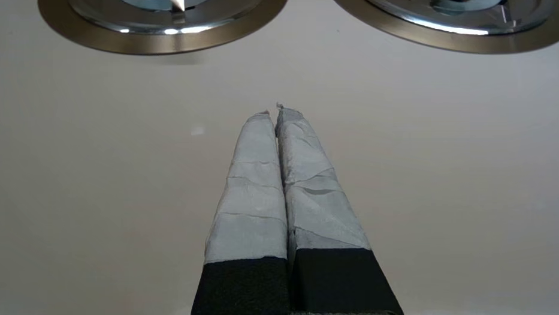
Input: Point column 9, row 109 vs point column 441, row 278, which is nearer the lens?
Output: Point column 441, row 278, it seems.
Input: What's the distance to point column 202, row 63 from the camera position? No need to be exact.
Output: Its depth is about 37 centimetres.
Input: Distance, point column 441, row 278 to point column 202, row 63? No need to be exact.
Output: Roughly 27 centimetres.
Input: What depth does the camera see point column 244, row 96 at? No need to be exact.
Output: Close to 35 centimetres.
Input: Could you figure out which of point column 411, row 313 and point column 444, row 191 is farther away?
Output: Point column 444, row 191, it's more distant.
Input: What's the z-distance of point column 156, row 169 from the camera? No need to be exact.
Output: It's about 29 centimetres away.
